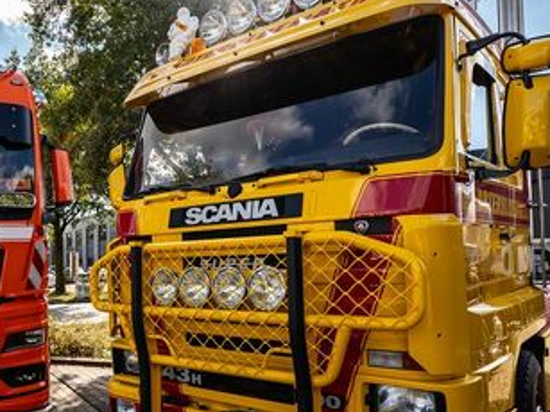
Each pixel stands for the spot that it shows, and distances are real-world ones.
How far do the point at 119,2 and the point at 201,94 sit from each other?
30.9 feet

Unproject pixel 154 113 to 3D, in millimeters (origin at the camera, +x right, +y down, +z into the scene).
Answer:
(-838, -637, 4031)

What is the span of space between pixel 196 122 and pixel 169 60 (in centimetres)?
92

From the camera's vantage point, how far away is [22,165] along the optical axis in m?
5.31

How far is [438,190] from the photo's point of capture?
277 centimetres

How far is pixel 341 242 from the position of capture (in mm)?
2702

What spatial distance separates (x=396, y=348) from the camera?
8.88 feet

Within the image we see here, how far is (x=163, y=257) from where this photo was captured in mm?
3290

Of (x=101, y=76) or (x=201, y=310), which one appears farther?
(x=101, y=76)

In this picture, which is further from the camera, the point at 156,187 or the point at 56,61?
the point at 56,61

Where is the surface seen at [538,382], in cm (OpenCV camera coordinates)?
(156, 109, 387)

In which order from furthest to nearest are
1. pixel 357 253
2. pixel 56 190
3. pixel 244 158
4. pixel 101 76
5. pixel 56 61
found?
1. pixel 56 61
2. pixel 101 76
3. pixel 56 190
4. pixel 244 158
5. pixel 357 253

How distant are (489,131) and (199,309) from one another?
188cm

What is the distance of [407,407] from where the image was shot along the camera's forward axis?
2672 millimetres

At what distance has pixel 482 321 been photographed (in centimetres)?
281

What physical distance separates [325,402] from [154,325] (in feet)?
3.52

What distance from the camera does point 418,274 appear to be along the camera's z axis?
253 cm

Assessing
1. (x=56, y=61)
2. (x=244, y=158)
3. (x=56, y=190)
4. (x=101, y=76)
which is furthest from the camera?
(x=56, y=61)

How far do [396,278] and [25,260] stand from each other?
3.70 m

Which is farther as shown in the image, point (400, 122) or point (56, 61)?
point (56, 61)

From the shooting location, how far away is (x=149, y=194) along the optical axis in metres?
3.76

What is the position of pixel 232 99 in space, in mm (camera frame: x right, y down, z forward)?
(-279, -648, 3661)

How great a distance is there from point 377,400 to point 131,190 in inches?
84.8
